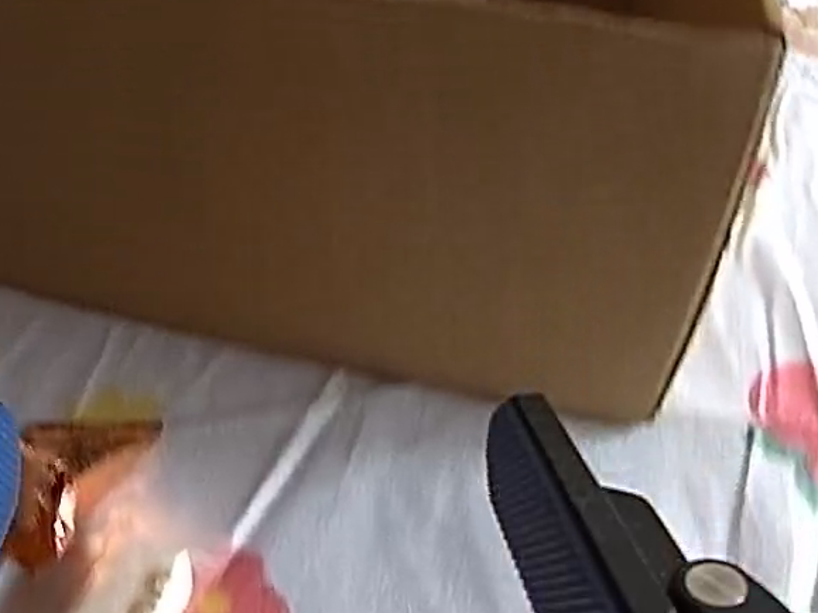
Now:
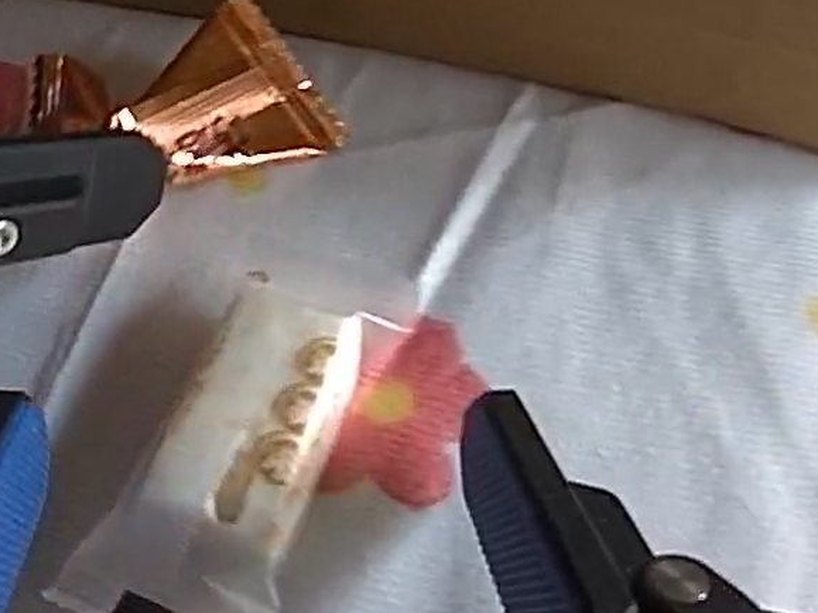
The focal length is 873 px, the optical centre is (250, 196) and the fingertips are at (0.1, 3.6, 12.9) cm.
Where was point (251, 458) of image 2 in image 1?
out of view
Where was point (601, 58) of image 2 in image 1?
[398, 345]
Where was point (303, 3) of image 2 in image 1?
[176, 298]
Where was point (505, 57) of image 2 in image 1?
[326, 344]
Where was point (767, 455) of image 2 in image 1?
out of view
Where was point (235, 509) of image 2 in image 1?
out of view
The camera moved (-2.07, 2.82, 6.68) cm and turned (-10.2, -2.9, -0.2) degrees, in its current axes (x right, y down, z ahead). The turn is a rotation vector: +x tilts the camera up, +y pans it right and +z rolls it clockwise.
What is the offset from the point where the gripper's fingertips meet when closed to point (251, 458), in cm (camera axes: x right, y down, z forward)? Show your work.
Match in image 1: out of view, so can't triangulate
Estimated depth ≈ 11.8 cm
Right of the camera = (x - centre x) × depth / focal length = (251 - 250) × 11.8 / 873 = 0.0 cm
Down from the camera = (y - centre y) × depth / focal length = (458 - 196) × 11.8 / 873 = 3.5 cm
Offset = (right, down, depth) - fingertips = (0.0, 3.5, 11.8) - (0.1, 3.6, 12.9) = (-0.1, -0.1, -1.1) cm
Between the fingers? yes
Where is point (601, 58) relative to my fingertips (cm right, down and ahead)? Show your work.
Match in image 1: (398, 345)
Lens distortion: too large to triangulate
Estimated depth ≈ 16.0 cm
Right of the camera ≈ 6.9 cm
Down from the camera ≈ -2.7 cm
Offset = (right, down, depth) - fingertips = (6.9, -2.7, 16.0) - (0.1, 3.6, 12.9) = (6.8, -6.3, 3.1) cm
Between the fingers? no
